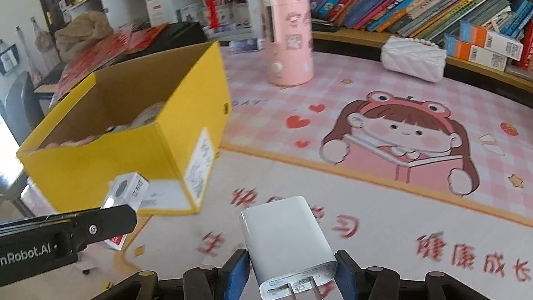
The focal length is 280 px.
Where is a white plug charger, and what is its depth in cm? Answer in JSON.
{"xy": [292, 257], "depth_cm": 13.1}
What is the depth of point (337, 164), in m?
0.324
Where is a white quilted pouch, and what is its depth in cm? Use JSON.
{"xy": [417, 57], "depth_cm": 43.5}
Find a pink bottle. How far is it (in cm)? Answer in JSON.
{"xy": [286, 10], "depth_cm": 37.0}
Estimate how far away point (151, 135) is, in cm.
20.8
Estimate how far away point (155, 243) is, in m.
0.266
